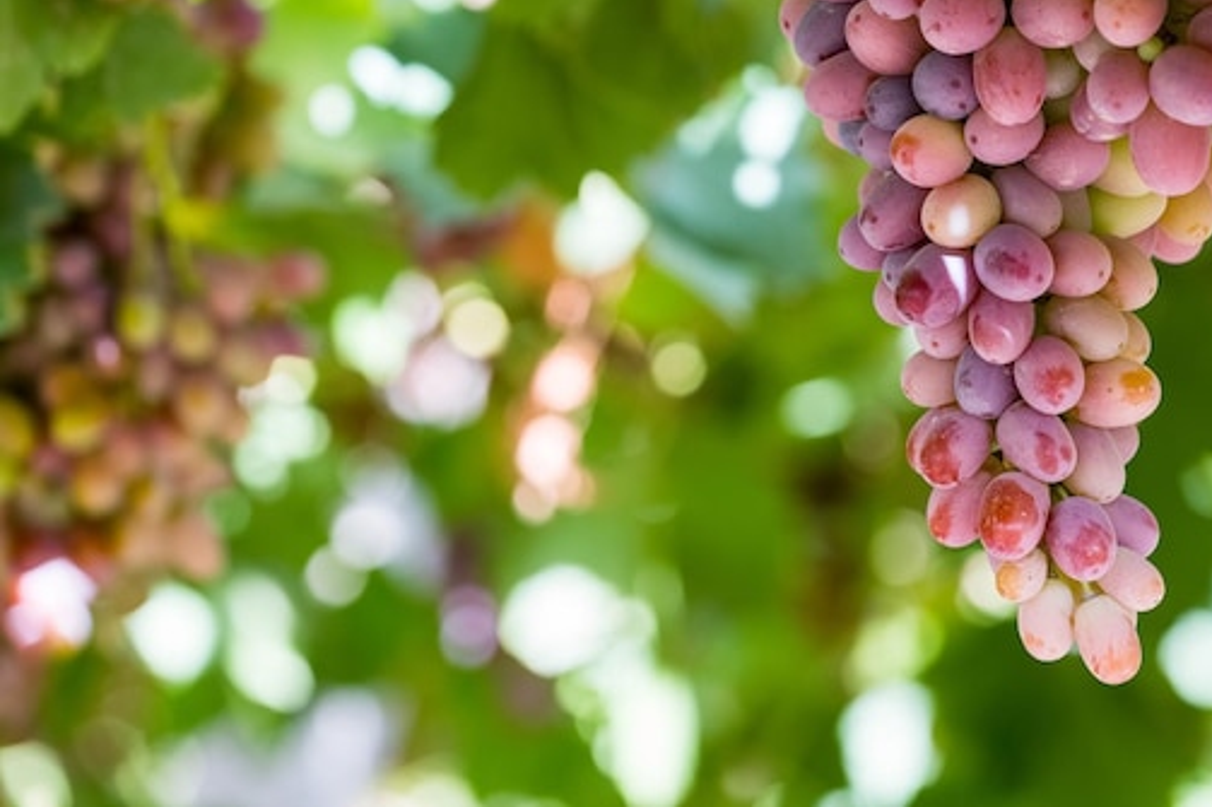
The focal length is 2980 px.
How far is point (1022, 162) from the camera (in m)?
0.714
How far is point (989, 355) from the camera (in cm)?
69.7
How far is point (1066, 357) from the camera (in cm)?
69.7
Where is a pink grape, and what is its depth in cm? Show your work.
Location: (1107, 639)
Edge pixels: (1090, 598), (1124, 680)
Span in pixels = √((1124 - 1090)² + (680 - 598)²) = 89 px
True span ≈ 2.0 cm
Distance = focal length · true span / span in pixels = 2980 · 2.0 / 89 = 67.0 cm
